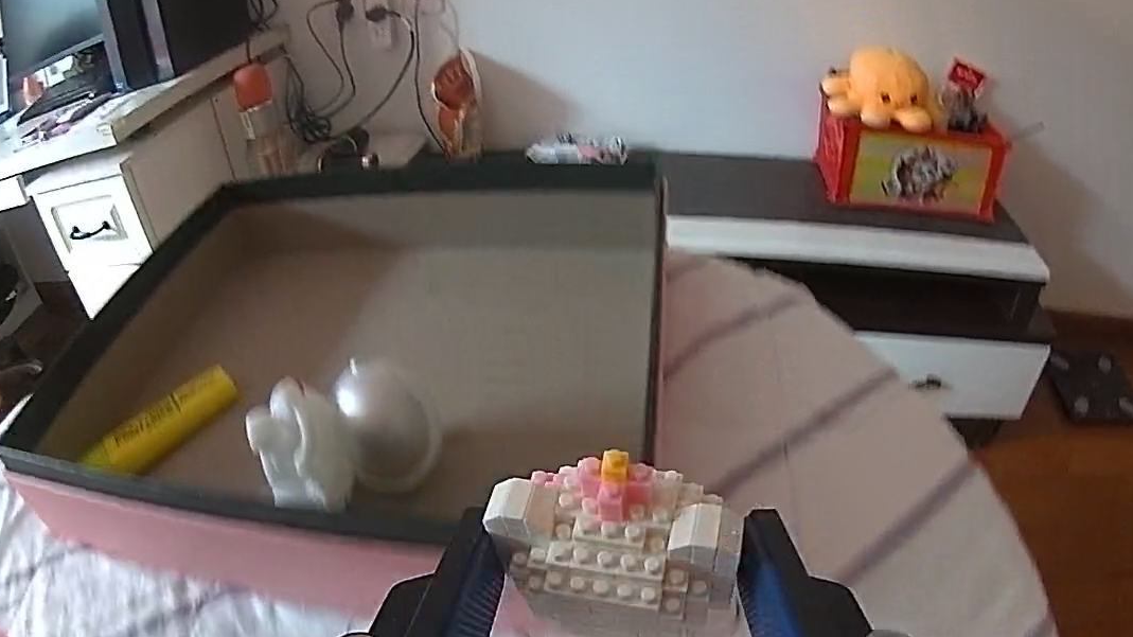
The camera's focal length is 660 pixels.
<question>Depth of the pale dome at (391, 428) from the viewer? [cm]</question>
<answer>The pale dome at (391, 428) sits about 22.1 centimetres away.</answer>
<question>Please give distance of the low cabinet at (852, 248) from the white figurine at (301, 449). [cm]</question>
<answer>Straight line: 93.3 centimetres.</answer>
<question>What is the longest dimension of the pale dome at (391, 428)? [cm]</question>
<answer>5.0 centimetres or so.</answer>
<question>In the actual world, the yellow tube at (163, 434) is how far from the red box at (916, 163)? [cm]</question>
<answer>The distance is about 112.0 centimetres.</answer>
